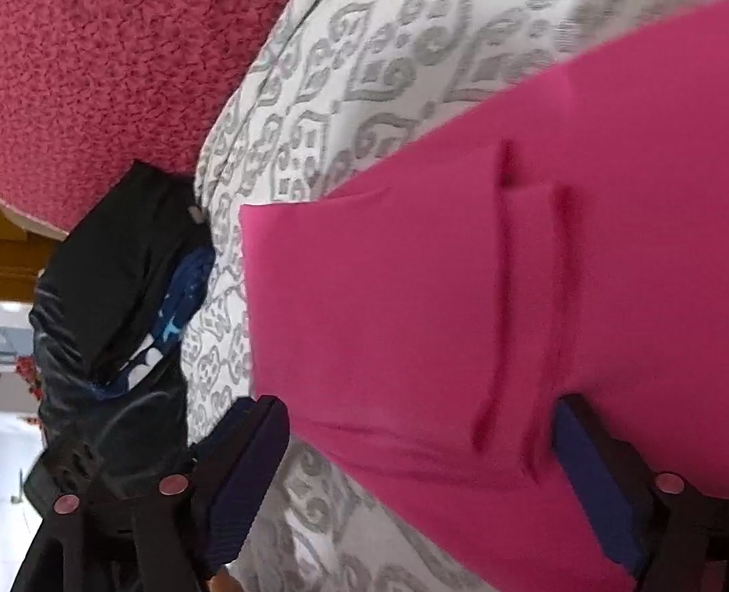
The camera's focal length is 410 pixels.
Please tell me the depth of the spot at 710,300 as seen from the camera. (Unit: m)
Depth: 0.077 meters.
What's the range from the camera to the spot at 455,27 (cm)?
Looks like 17.9 centimeters.
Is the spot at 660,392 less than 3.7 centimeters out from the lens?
no
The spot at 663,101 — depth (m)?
It's 0.085 meters away.
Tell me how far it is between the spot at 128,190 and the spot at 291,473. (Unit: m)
~0.485 meters
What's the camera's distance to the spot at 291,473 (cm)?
Roughly 26.9 centimeters.
